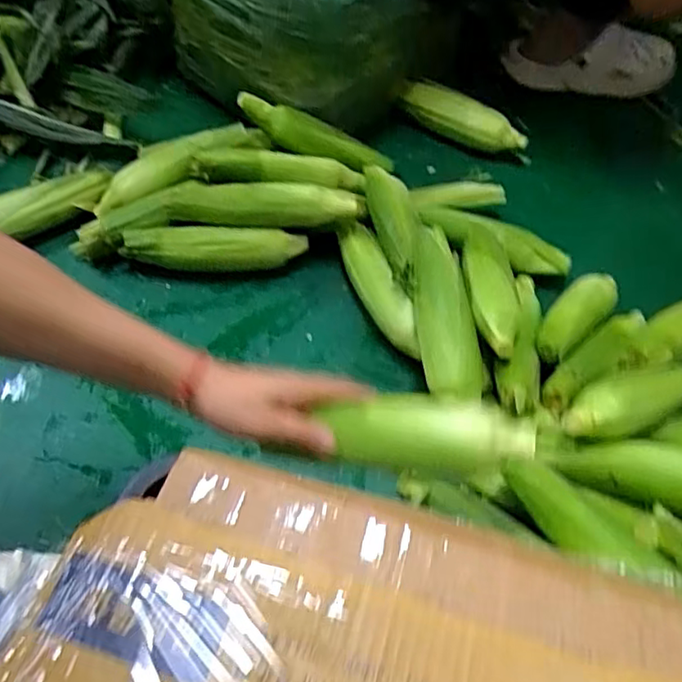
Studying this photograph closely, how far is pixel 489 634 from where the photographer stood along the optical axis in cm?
28.4

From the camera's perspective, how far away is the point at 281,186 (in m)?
0.739

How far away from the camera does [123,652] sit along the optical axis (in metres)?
0.277

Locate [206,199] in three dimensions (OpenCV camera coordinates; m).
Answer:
(-0.166, -0.175, 0.757)

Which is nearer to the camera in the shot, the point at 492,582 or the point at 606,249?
the point at 492,582

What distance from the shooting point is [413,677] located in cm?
27.4

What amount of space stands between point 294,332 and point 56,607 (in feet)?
1.545

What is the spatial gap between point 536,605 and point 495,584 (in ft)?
0.069

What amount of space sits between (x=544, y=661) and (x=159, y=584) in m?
0.180

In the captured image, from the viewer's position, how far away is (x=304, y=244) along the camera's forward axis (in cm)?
76.6

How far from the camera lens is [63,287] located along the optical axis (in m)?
0.423

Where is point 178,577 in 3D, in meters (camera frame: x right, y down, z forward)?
(-0.077, 0.113, 0.293)

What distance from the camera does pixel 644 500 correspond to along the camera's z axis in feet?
1.829

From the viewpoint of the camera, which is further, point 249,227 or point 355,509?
point 249,227

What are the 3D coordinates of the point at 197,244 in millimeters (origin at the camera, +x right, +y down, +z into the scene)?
(-175, -118, 751)

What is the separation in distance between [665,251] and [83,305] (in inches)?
43.00

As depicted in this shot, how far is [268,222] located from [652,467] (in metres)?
0.491

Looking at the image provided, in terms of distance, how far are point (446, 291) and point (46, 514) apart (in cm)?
45.4

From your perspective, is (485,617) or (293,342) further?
(293,342)

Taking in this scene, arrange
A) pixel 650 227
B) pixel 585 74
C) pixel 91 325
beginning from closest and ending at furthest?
pixel 91 325 → pixel 585 74 → pixel 650 227

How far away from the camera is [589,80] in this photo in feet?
3.379

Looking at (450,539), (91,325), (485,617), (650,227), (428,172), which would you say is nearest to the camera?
(485,617)

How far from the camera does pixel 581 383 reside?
23.86 inches
